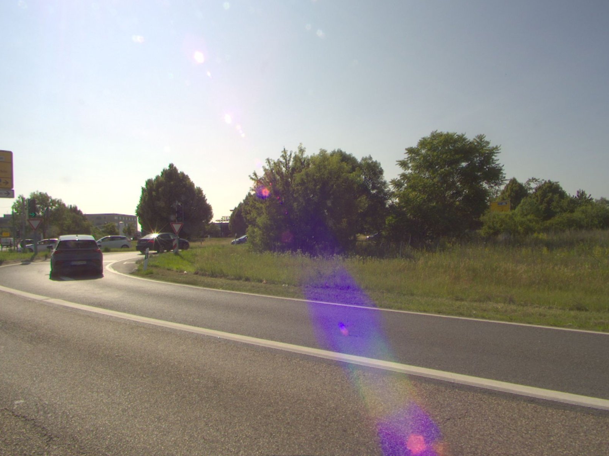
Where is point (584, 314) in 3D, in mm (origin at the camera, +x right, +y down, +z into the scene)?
(5671, 1684, 7670)

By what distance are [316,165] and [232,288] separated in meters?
14.0

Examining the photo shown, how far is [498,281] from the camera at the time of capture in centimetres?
1141

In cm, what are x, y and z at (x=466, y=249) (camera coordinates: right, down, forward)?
(1039, 132, 2431)

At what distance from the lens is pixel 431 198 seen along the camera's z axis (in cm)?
3012

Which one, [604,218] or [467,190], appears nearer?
[467,190]

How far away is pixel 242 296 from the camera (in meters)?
9.52

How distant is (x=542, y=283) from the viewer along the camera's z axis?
430 inches

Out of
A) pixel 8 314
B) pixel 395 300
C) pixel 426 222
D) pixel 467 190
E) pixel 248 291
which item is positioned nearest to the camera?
pixel 8 314

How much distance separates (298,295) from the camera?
31.5ft

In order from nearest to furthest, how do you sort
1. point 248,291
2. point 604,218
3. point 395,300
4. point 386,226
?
point 395,300, point 248,291, point 386,226, point 604,218

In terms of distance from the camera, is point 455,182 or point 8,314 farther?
point 455,182

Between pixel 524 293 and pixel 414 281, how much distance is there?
9.14 feet

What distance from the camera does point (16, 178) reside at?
22738 millimetres

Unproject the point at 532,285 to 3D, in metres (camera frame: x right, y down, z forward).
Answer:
(6.56, 1.60, 10.89)

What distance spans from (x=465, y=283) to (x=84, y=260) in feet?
43.9

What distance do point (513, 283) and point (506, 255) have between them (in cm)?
1138

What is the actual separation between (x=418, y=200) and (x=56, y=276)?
24699 mm

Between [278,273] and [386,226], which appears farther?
[386,226]

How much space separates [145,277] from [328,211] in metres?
13.4

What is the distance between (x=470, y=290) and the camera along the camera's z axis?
405 inches

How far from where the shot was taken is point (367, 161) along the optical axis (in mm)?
31128

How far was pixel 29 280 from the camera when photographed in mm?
12401
